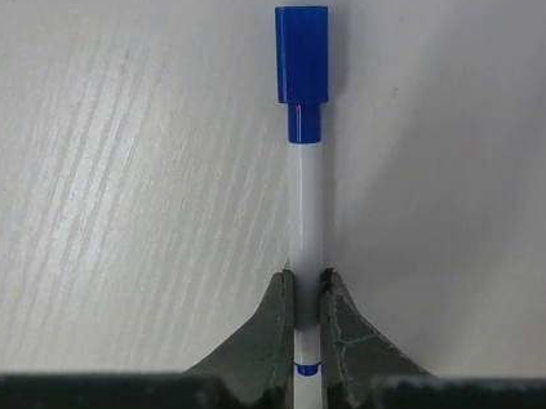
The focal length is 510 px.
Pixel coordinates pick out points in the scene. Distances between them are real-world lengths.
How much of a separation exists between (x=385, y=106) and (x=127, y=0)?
7.4 cm

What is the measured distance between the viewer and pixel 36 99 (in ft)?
0.479

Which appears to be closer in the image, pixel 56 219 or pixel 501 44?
pixel 501 44

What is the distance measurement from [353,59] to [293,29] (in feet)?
0.064

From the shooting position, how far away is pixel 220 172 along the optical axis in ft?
0.479

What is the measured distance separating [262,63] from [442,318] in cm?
9.3

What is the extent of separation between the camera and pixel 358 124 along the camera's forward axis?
0.455ft

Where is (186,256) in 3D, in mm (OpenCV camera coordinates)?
(-26, 16, 154)

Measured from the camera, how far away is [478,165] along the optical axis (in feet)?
0.455

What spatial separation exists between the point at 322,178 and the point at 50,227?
0.270 ft

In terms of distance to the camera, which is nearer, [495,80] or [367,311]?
[495,80]

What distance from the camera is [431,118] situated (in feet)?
0.448

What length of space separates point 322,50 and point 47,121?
0.261 feet

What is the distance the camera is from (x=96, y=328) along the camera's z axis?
16.3 centimetres

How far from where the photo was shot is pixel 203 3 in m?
0.135

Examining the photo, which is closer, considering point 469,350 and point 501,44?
point 501,44

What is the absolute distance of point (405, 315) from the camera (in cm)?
15.2

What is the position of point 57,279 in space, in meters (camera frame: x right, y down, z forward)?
(-0.066, 0.023, 0.160)

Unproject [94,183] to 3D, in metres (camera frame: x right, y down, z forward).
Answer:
(-0.051, -0.006, 0.151)

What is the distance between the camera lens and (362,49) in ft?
0.439
